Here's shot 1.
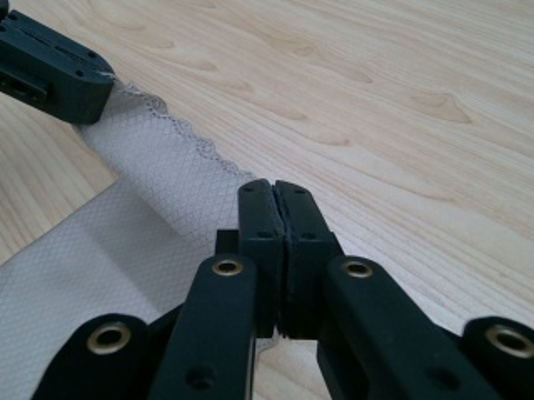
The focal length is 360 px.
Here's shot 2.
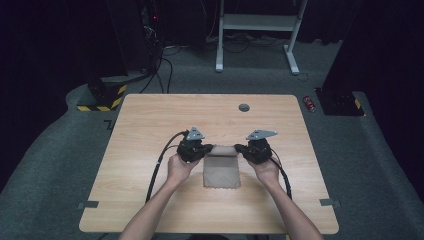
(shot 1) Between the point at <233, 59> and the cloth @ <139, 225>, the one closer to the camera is the cloth @ <139, 225>.
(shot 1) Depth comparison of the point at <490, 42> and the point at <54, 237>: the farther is the point at <490, 42>.
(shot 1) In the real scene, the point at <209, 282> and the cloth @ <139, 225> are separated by 13.4 cm, point to point.
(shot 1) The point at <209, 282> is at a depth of 6.6 cm.
